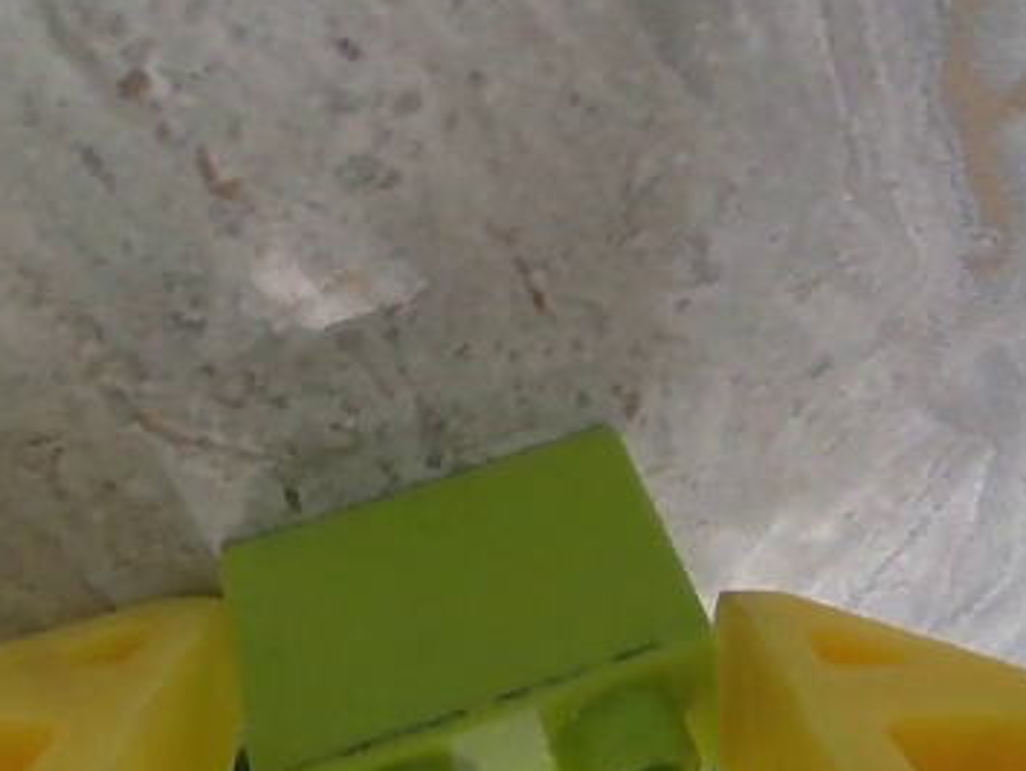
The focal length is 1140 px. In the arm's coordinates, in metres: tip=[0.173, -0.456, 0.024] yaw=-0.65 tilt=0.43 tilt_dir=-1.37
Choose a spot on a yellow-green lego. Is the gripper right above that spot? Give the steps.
Yellow-green lego: at (441, 615)
Where the gripper would land: (470, 652)
Error right in the picture ≈ -0.003 m
Error up in the picture ≈ 0.015 m
Picture right, in the arm's axes = (cos(yaw), sin(yaw)) = (cos(-0.65), sin(-0.65)) = (0.796, -0.605)
Picture up, in the arm's axes = (-sin(yaw), cos(yaw)) = (0.605, 0.796)
Move = error right · picture right + error up · picture up = -0.003 · (0.796, -0.605) + 0.015 · (0.605, 0.796) = (0.007, 0.014) m
Target = tip + move = (0.173, -0.456) + (0.007, 0.014) = (0.180, -0.442) m
Distance to move = √(0.007² + 0.014²) = 0.016 m
Lined up (within 0.02 m)? 0.016 < 0.02, so yes
